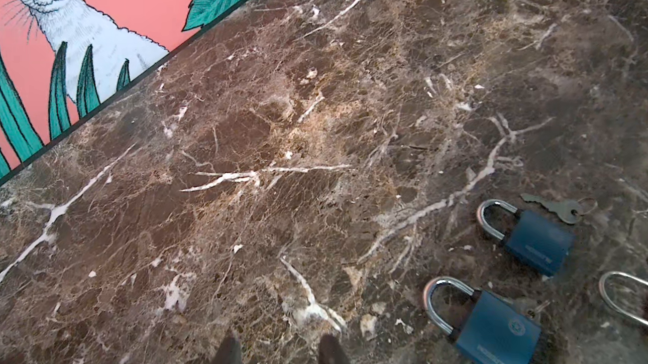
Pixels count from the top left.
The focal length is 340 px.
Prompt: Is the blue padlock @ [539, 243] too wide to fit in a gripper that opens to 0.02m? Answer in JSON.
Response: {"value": true}

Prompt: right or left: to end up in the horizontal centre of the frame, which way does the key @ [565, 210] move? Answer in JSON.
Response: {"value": "left"}

